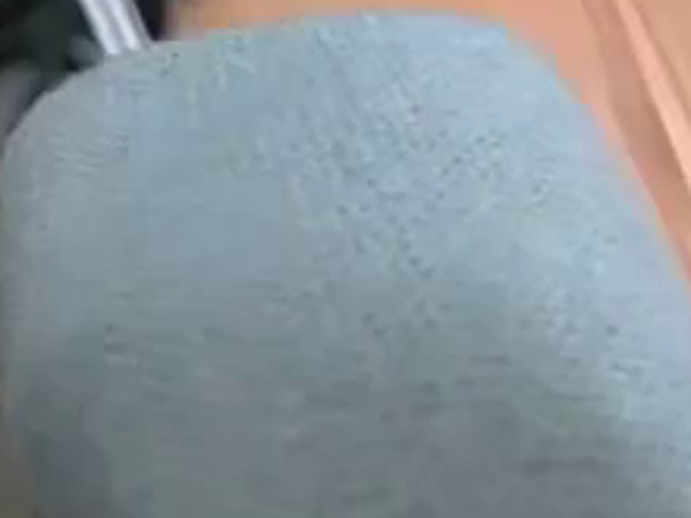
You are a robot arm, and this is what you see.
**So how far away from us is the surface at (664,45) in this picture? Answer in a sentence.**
From the viewpoint of this photo, the surface at (664,45) is 40.8 cm away.

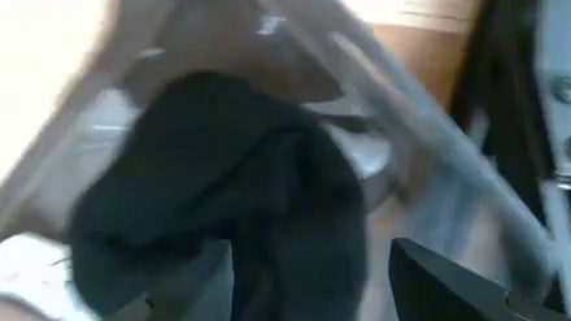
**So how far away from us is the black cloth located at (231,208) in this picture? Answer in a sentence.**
From the viewpoint of this photo, the black cloth located at (231,208) is 14.1 cm away.

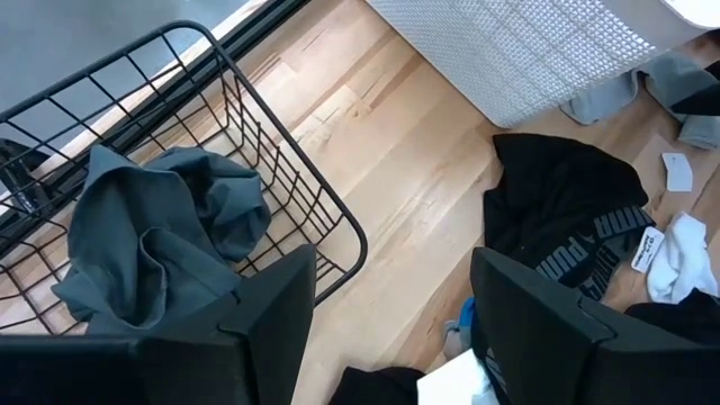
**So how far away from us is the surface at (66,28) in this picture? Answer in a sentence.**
From the viewpoint of this photo, the surface at (66,28) is 121.1 cm away.

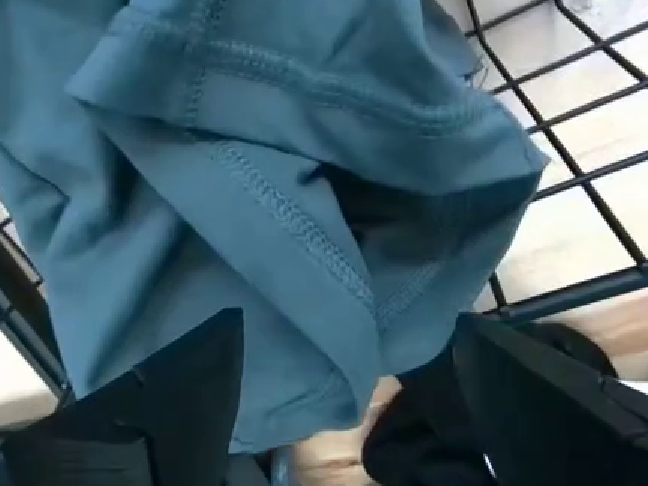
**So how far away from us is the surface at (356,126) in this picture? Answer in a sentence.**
From the viewpoint of this photo, the surface at (356,126) is 11.9 cm away.

